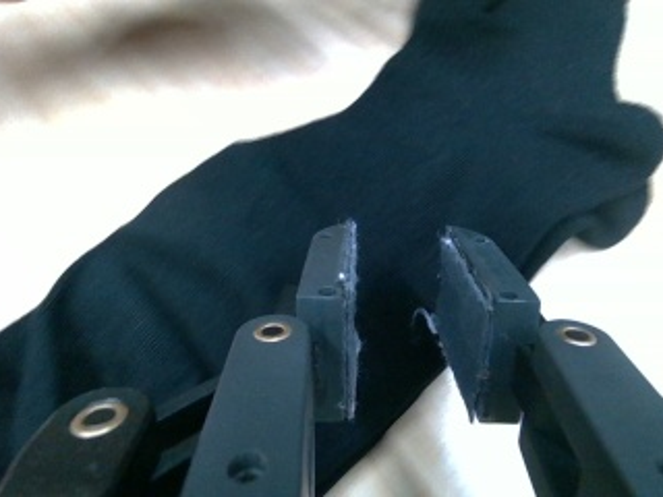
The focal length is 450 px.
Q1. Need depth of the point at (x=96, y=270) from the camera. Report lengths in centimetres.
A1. 10.9 centimetres.

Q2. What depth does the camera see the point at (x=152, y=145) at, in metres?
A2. 0.156 metres.

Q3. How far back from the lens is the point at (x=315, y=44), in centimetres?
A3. 18.0 centimetres.

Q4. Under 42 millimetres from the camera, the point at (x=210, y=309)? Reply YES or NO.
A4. NO.

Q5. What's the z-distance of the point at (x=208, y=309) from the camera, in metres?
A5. 0.104 metres.

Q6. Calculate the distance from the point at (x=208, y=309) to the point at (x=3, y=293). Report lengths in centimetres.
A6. 6.6 centimetres.

